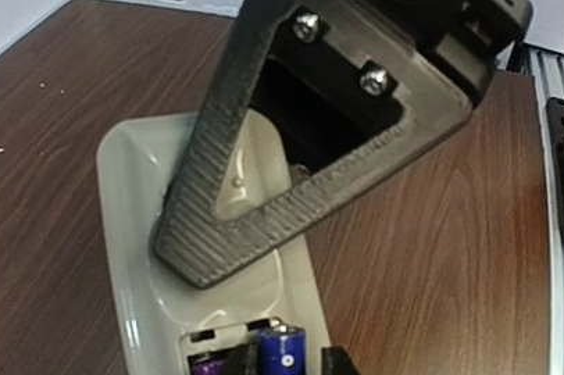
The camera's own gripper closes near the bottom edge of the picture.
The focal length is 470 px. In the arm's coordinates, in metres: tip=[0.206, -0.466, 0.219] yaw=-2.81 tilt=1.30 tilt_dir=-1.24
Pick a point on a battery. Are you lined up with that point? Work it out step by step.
Battery: at (282, 342)
Spot straight below the gripper: (289, 366)
Error right in the image ~ -0.002 m
Error up in the image ~ 0.002 m
Image right, in the arm's axes = (cos(yaw), sin(yaw)) = (cos(-2.81), sin(-2.81)) = (-0.946, -0.326)
Image up, in the arm's axes = (-sin(yaw), cos(yaw)) = (0.326, -0.946)
Move = error right * image right + error up * image up = -0.002 * (-0.946, -0.326) + 0.002 * (0.326, -0.946) = (0.003, -0.001) m
New position = tip + move = (0.206, -0.466) + (0.003, -0.001) = (0.209, -0.467) m
Distance to move = sqrt(0.003**2 + (-0.001)**2) = 0.003 m
Lined up (within 0.02 m)? 0.003 < 0.02, so yes
